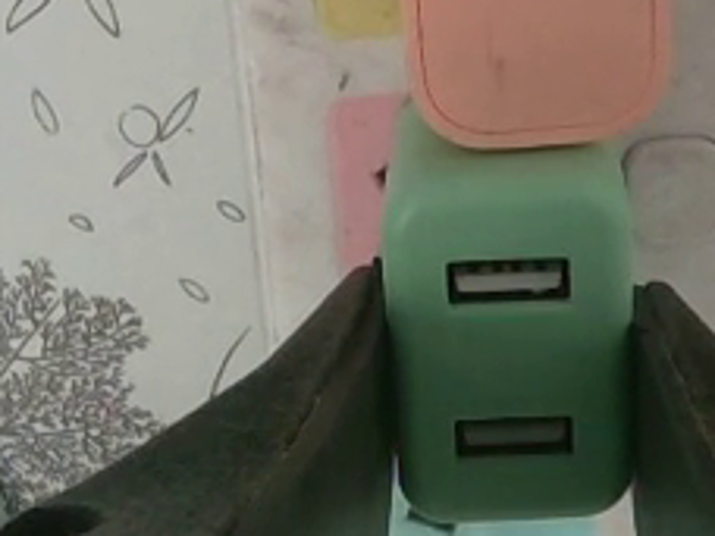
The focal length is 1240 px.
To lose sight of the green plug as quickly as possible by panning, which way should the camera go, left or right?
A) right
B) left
B

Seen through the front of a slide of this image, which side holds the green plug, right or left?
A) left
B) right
B

